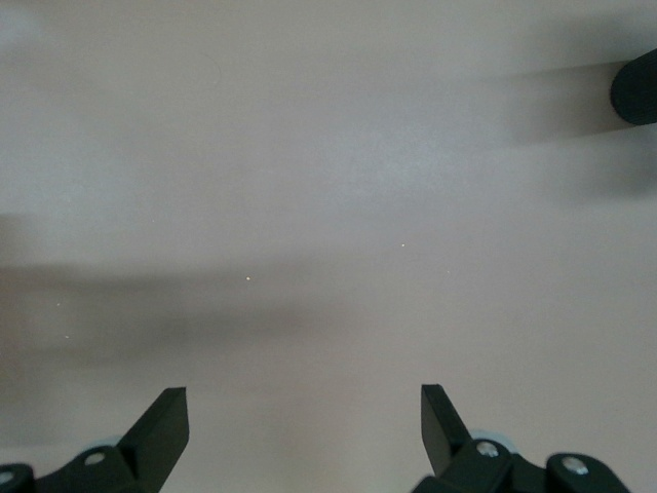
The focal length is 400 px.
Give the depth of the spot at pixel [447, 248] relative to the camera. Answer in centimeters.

61.2 centimeters.

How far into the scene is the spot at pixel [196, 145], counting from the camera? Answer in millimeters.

602 millimeters.

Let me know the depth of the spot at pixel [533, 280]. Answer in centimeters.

61.4 centimeters.

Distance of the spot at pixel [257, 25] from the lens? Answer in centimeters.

58.0 centimeters.

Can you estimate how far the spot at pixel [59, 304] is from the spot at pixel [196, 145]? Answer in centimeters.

34.3 centimeters.

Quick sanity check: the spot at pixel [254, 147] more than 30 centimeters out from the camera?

Yes.

